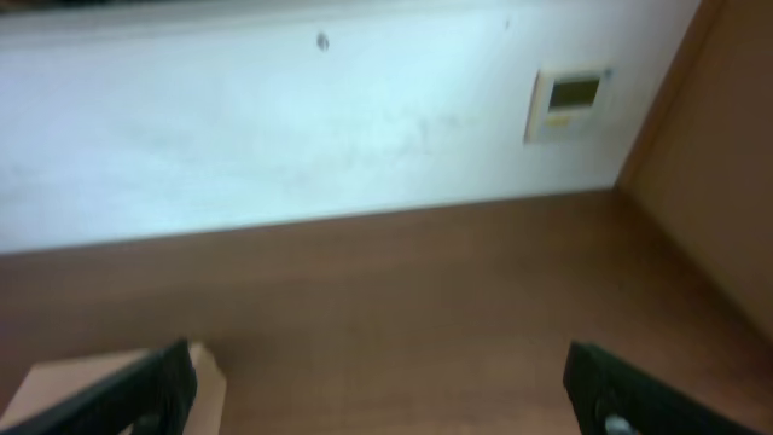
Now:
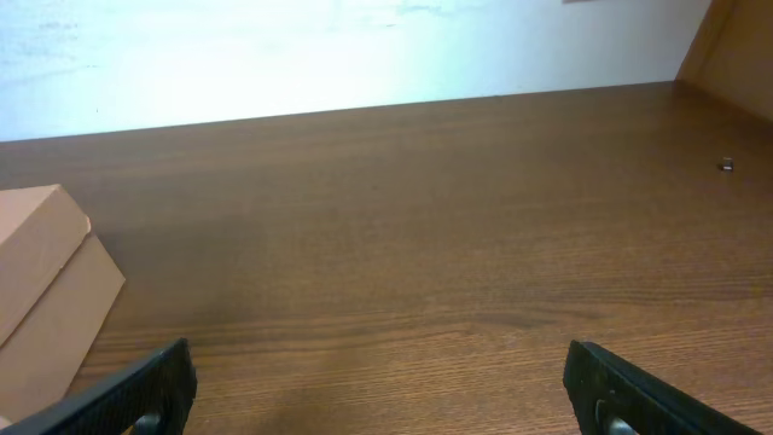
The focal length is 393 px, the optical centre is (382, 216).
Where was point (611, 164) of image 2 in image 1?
[548, 283]
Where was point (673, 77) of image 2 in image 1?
[612, 185]
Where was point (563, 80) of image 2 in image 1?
[526, 189]
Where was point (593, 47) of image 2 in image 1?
[548, 168]
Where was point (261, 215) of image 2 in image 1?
[307, 327]
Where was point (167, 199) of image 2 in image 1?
[239, 310]
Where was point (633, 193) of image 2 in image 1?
[557, 313]
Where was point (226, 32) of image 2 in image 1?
[271, 170]
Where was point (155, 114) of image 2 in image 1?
[214, 221]
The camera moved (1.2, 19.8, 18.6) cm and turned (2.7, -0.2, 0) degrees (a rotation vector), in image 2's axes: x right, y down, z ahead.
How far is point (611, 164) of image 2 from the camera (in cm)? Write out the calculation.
Same point in image 1: (548, 283)
Lens distortion: small
With the camera's turn undone = (548, 283) rotated by (-2.7, 0.2, 0) degrees = (551, 302)
Shift in y = 302 − 164 = 138 px
Pixels from centre = 302 − 216 = 86 px
Depth = (focal length × move down − pixels from centre × move ahead) ÷ shift = (393 × 19.8 − 86 × 18.6) ÷ 138 = (7781.4 − 1599.6) ÷ 138 = 6181.8 ÷ 138 = 44.8 cm
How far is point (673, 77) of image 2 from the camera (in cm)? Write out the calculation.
Same point in image 1: (612, 185)
Lens distortion: small
With the camera's turn undone = (612, 185) rotated by (-2.7, 0.2, 0) degrees = (613, 204)
Shift in y = 204 − 77 = 127 px
Pixels from centre = 204 − 216 = -12 px
Depth = (focal length × move down − pixels from centre × move ahead) ÷ shift = (393 × 19.8 − (-12) × 18.6) ÷ 127 = (7781.4 − (-223.2)) ÷ 127 = 8004.6 ÷ 127 = 63.0 cm
